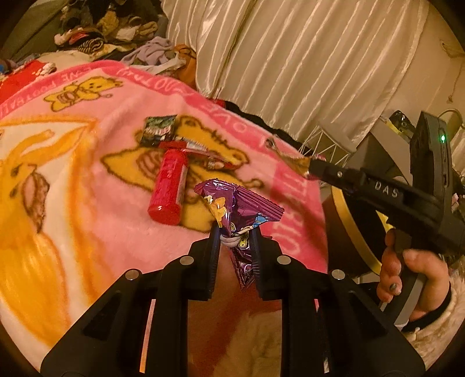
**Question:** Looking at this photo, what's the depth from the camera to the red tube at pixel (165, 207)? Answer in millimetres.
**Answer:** 158 mm

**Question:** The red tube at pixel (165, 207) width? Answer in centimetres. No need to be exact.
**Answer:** 3 cm

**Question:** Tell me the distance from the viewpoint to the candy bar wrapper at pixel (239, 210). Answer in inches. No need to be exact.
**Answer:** 4 in

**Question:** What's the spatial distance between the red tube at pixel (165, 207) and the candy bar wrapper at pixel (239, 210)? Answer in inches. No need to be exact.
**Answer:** 3 in

